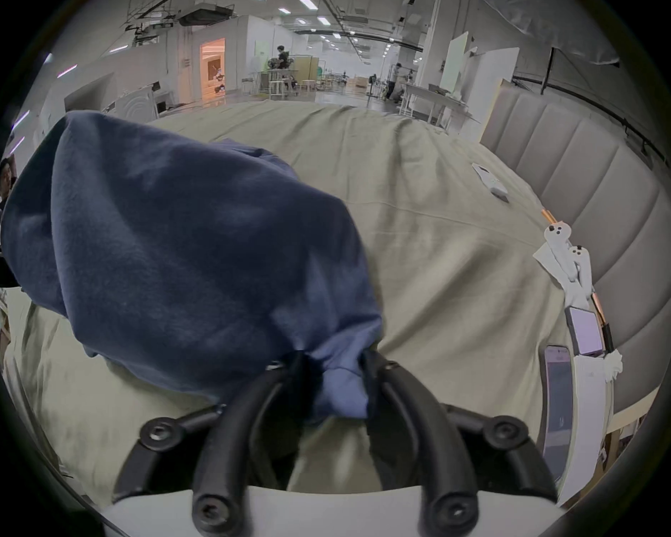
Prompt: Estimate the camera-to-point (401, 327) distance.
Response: 5.0 inches

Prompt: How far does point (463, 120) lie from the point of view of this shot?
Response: 83.4 inches

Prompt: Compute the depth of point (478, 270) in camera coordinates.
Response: 6.6 inches

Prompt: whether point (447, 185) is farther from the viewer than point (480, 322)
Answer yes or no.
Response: yes

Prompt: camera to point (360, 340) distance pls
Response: 4.4 inches

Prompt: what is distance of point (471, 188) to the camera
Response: 11.3 inches

